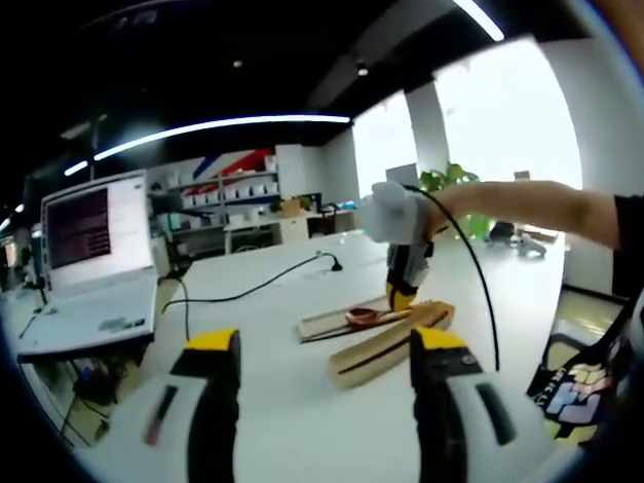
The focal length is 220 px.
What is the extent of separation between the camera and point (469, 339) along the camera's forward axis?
25.2 centimetres

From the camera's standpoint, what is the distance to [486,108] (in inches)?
60.60

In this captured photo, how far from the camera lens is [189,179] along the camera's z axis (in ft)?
13.824

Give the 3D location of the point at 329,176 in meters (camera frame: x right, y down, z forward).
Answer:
(0.181, -1.674, 5.355)

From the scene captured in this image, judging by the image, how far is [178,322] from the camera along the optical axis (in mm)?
398

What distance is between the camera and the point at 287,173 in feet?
16.192

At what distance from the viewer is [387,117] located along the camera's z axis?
10.220ft

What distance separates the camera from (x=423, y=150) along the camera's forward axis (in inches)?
101.97

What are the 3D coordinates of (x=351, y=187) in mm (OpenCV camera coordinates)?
(655, -1188, 4611)

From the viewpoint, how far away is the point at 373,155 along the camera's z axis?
372.7cm

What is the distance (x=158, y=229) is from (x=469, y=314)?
15.047 ft

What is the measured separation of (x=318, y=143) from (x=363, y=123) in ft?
5.733

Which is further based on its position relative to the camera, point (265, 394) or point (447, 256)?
point (447, 256)

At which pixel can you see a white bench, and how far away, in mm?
(278,301), 495 mm

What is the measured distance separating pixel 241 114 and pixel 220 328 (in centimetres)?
412.3

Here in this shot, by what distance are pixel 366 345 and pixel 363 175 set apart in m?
4.208

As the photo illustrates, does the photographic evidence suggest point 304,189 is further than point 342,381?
Yes

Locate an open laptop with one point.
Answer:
(95,262)

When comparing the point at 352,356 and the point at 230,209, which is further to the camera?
the point at 230,209
